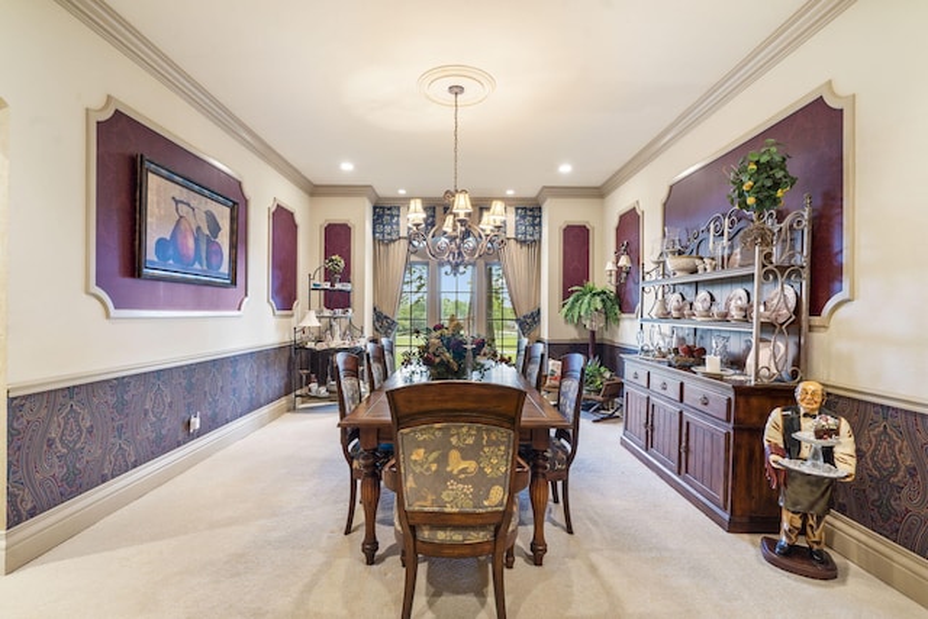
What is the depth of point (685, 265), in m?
3.572
